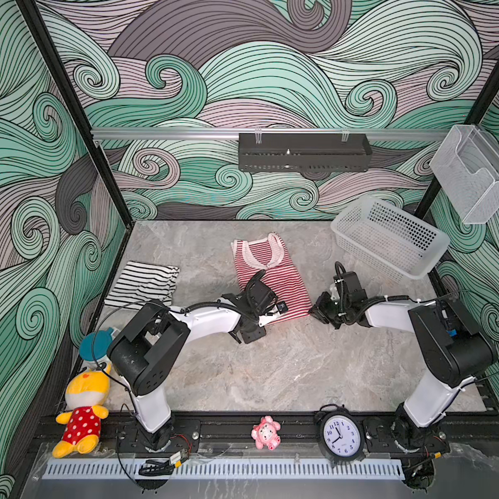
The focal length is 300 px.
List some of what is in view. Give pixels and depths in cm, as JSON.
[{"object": "white plastic laundry basket", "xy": [396, 240], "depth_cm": 115.8}, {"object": "yellow red plush doll", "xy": [92, 381], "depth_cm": 76.3}, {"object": "black base rail", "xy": [189, 433], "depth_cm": 74.8}]
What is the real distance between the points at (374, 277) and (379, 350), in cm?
26.6
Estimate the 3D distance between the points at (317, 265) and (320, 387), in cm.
41.5
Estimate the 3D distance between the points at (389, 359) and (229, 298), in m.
0.529
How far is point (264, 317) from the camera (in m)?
0.821
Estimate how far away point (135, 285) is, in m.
1.017
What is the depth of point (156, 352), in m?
0.472
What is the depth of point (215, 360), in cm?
87.4
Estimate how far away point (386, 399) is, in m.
0.809
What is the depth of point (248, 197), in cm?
118.9
